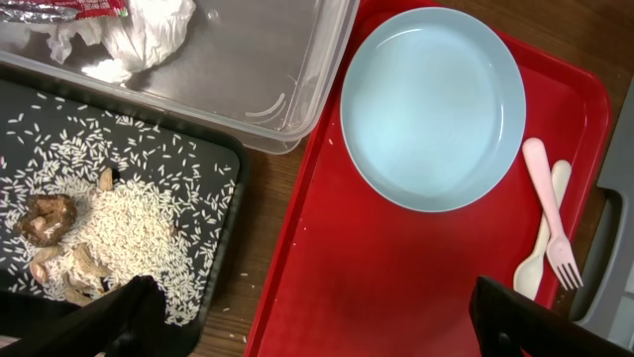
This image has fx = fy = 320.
| the black tray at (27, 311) left-right offset from the jaws | 23 centimeters left. |
| the fork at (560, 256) left-right offset from the jaws | 25 centimeters right. |
| the bowl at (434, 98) left-right offset from the jaws | 11 centimeters right. |
| TCP to the fork along tool axis | 19 centimeters. |
| the bowl forward separation from the gripper tips along the approach axis | 24 centimeters. |
| TCP advance needed to reach the black tray | 11 centimeters. |
| the black tray offset above or below gripper aim (wrist camera) | 14 centimeters down. |
